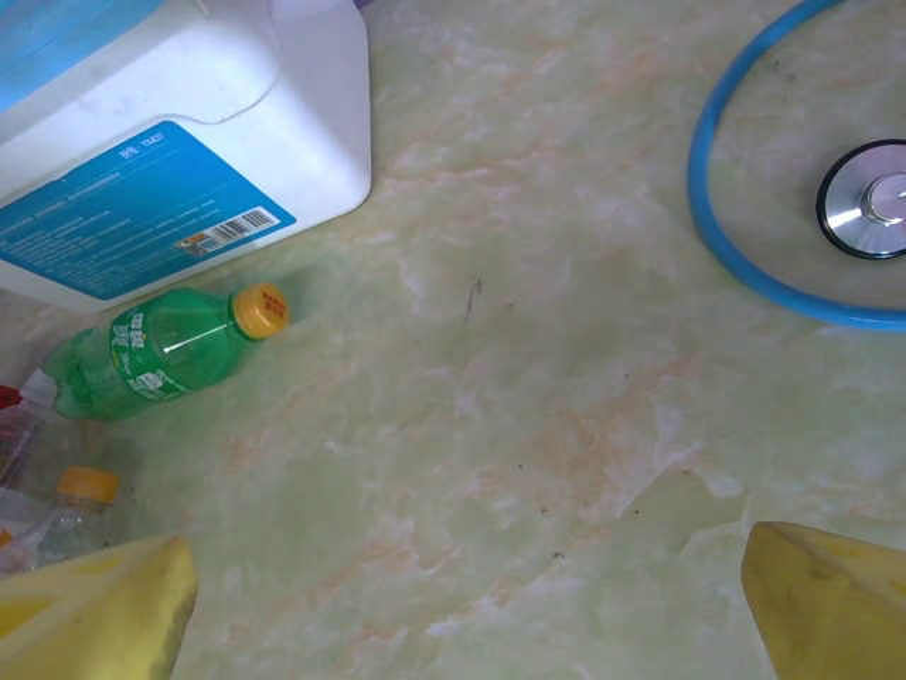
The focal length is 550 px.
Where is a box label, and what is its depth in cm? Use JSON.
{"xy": [156, 206], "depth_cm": 32.3}
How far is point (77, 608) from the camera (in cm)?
6.8
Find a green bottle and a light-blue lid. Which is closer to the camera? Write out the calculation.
Green bottle: at (187, 339), depth ≈ 31.3 cm
Light-blue lid: at (48, 36), depth ≈ 20.8 cm
Comparison: 20.8 < 31.3
Answer: light-blue lid
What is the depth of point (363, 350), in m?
0.314
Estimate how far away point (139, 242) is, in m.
0.352
